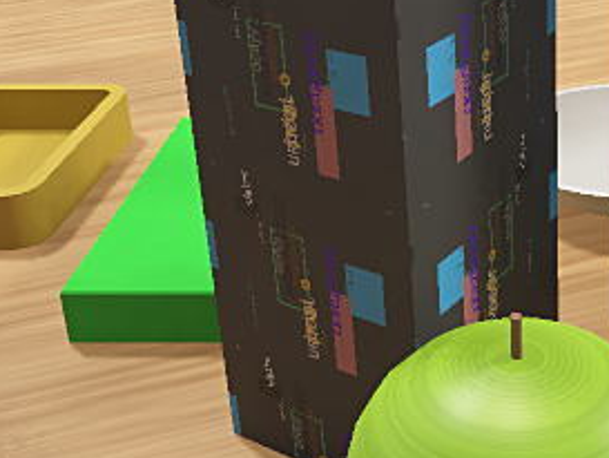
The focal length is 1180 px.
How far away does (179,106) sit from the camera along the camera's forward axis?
601 millimetres

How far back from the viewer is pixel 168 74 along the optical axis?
642 millimetres

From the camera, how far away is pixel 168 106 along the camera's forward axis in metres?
0.602

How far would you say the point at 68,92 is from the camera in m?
0.569

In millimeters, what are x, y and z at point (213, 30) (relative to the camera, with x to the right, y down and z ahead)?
(-23, -49, 296)

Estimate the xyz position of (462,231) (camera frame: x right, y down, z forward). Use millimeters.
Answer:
(40, 1, 301)

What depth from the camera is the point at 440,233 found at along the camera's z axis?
293mm

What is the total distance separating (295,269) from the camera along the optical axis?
1.029 ft

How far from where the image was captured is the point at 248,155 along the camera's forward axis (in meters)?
0.307

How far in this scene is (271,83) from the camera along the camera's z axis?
0.290 metres

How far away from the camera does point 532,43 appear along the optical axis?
0.307 meters
